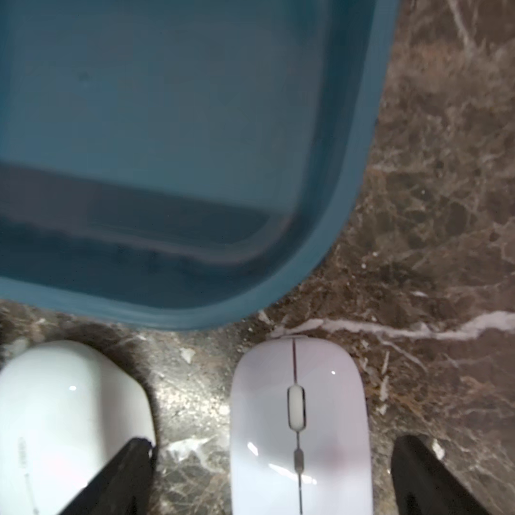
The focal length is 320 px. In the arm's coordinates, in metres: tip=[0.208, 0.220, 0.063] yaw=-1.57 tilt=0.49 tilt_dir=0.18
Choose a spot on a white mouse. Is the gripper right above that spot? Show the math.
White mouse: pixel (301, 481)
Spot straight below the gripper: (278, 408)
Error right in the picture ≈ 0.009 m
Error up in the picture ≈ -0.025 m
Picture right, in the arm's axes = (cos(yaw), sin(yaw)) = (cos(-1.57), sin(-1.57)) = (0.001, -1.000)
Picture up, in the arm's axes = (-sin(yaw), cos(yaw)) = (1.000, 0.001)
Move = error right × picture right + error up × picture up = 0.009 × (0.001, -1.000) + (-0.025) × (1.000, 0.001) = (-0.025, -0.009) m
Target = tip + move = (0.208, 0.220) + (-0.025, -0.009) = (0.183, 0.211) m
Length of the move = √((-0.025)² + (-0.009)²) = 0.027 m
Lined up (within 0.02 m)? 0.027 ≥ 0.02, so no
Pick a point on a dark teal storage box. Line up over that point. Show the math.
Dark teal storage box: pixel (144, 193)
Spot straight below the gripper: (278, 408)
Error right in the picture ≈ -0.063 m
Error up in the picture ≈ 0.085 m
Picture right, in the arm's axes = (cos(yaw), sin(yaw)) = (cos(-1.57), sin(-1.57)) = (0.001, -1.000)
Picture up, in the arm's axes = (-sin(yaw), cos(yaw)) = (1.000, 0.001)
Move = error right × picture right + error up × picture up = -0.063 × (0.001, -1.000) + 0.085 × (1.000, 0.001) = (0.085, 0.063) m
Target = tip + move = (0.208, 0.220) + (0.085, 0.063) = (0.293, 0.283) m
Length of the move = √(0.085² + 0.063²) = 0.106 m
Lined up to begin with (within 0.02 m)? 0.106 ≥ 0.02, so no
